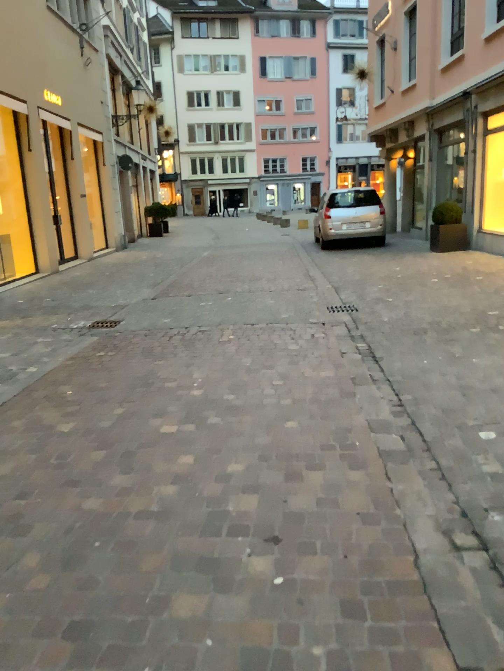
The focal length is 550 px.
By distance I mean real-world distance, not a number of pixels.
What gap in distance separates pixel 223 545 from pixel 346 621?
583 mm

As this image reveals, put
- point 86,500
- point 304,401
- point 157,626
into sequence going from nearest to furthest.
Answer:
point 157,626
point 86,500
point 304,401

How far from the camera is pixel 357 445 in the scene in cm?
298

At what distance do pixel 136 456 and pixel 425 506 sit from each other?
1489 millimetres

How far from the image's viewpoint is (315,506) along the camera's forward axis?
7.88 ft

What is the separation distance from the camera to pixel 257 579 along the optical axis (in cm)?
195

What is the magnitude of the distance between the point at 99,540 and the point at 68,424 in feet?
4.59

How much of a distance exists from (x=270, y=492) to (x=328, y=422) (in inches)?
34.9

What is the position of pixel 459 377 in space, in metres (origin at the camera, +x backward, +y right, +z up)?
(-3.97, 1.50, -0.35)

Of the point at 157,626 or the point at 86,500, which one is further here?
the point at 86,500

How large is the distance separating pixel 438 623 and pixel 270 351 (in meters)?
3.27

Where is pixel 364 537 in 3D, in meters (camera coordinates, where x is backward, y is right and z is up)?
(-2.16, 0.45, -0.82)

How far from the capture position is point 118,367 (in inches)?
183

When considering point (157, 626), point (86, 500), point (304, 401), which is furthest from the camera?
point (304, 401)

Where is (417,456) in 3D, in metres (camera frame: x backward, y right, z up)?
(-2.83, 0.85, -0.66)

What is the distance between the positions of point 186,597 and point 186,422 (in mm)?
1596

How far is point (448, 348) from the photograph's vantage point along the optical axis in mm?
4684

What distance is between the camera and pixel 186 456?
2945mm

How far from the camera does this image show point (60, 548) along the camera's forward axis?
2.18 metres

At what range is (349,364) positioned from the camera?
444 centimetres

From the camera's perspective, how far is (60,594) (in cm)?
191
